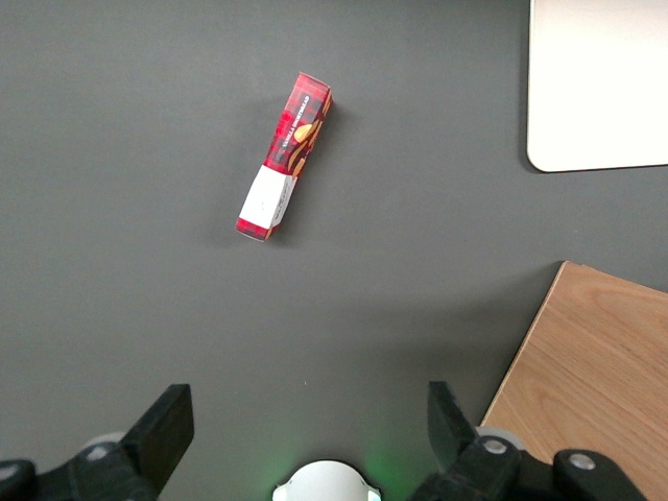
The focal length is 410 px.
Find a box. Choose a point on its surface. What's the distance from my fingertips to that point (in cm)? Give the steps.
Where the fingertips would meet: pixel (306, 385), depth ≈ 16.3 cm
Box: pixel (307, 106), depth ≈ 48.8 cm
Forward = object depth - fingertip depth = 48.8 - 16.3 = 32.5 cm
Right of the fingertips ≈ -2.4 cm
Down from the fingertips ≈ -23.2 cm
Straight-line distance = sqrt(forward^2 + right^2 + down^2) = sqrt(32.5^2 + (-2.4)^2 + (-23.2)^2) = 40.0 cm
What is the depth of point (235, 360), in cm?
65.9
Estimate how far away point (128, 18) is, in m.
0.560
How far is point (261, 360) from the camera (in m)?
0.659
